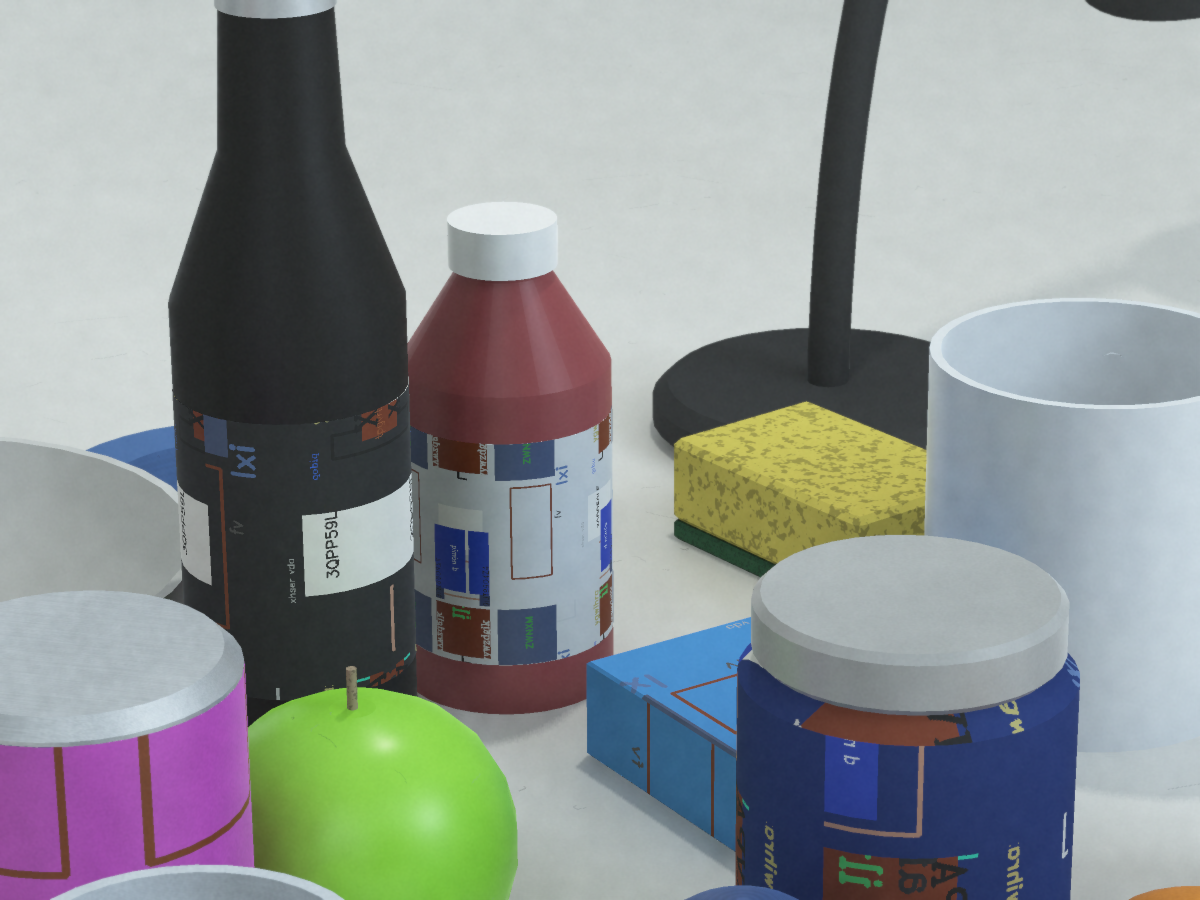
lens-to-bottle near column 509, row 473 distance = 97.7 centimeters
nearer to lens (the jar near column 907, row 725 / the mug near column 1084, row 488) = The jar
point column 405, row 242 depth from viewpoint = 140.2 centimeters
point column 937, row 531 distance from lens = 98.9 centimeters
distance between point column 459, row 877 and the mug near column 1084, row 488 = 22.0 centimeters
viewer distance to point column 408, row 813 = 82.1 centimeters
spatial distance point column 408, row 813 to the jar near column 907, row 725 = 11.6 centimeters
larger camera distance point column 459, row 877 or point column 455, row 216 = Point column 455, row 216
